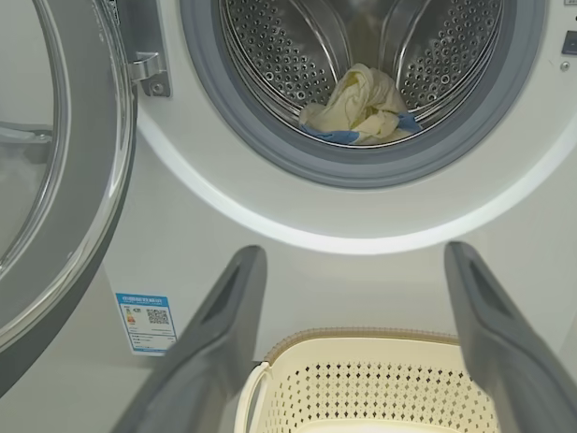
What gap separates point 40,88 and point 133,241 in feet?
0.805

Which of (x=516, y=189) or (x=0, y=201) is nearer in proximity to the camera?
(x=0, y=201)

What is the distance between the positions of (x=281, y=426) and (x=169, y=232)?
237mm

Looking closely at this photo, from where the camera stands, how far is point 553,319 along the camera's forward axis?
516 millimetres

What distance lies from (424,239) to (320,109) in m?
0.244

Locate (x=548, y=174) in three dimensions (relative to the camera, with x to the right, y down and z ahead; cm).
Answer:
(24.5, -3.8, 40.6)

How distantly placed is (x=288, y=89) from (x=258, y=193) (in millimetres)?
213

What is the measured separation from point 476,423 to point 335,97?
16.38 inches

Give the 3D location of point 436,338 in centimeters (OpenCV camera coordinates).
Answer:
(15.7, 13.0, 48.7)

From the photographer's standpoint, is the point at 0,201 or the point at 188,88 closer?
the point at 0,201

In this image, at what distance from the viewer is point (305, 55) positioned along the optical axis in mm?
646

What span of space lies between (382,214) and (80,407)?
1.392ft

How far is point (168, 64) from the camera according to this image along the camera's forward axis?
0.404 meters

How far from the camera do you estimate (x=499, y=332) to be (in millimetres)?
78

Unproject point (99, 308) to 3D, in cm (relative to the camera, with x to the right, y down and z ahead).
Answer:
(-27.0, 13.1, 71.0)

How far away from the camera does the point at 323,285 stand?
51.8cm

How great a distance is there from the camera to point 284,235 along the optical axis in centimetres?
48.9

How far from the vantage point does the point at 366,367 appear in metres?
0.514

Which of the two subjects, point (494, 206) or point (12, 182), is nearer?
point (12, 182)

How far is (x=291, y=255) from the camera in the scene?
1.625 feet

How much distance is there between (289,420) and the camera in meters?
0.522
